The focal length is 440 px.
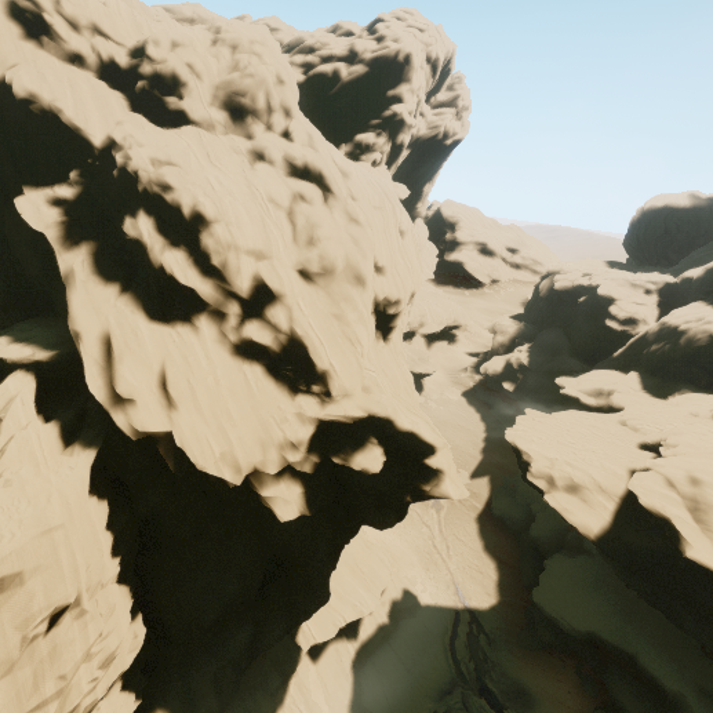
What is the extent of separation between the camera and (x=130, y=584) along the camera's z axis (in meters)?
21.7

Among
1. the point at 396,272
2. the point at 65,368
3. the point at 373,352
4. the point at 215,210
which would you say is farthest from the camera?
the point at 396,272

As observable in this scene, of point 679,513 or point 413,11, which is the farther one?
point 413,11

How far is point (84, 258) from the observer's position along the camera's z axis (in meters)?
25.3

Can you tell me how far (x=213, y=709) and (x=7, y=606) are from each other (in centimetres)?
1281

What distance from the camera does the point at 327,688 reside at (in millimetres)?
32870

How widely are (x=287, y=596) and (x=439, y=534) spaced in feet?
81.1

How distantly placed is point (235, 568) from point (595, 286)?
57.2 metres

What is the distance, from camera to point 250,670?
29846mm

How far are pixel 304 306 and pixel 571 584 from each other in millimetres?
32477

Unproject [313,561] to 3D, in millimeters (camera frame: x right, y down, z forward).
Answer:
(-2536, 11974, 26961)

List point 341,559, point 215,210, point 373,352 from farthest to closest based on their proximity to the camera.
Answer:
1. point 341,559
2. point 373,352
3. point 215,210

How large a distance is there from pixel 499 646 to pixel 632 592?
11802 mm

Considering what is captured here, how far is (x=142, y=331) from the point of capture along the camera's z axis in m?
23.6

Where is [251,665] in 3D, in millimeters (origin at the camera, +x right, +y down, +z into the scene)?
(-6791, 19798, 30067)

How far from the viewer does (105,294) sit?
79.9 feet

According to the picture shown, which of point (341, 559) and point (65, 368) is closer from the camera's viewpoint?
point (65, 368)

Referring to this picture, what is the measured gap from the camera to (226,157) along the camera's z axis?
29871mm

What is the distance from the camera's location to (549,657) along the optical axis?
3743cm

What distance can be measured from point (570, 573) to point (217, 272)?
37747 millimetres

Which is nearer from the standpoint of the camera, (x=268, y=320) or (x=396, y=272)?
(x=268, y=320)

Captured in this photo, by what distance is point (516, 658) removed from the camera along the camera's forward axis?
3810 cm

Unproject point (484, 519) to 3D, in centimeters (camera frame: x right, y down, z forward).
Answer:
(1391, 1746, 4938)
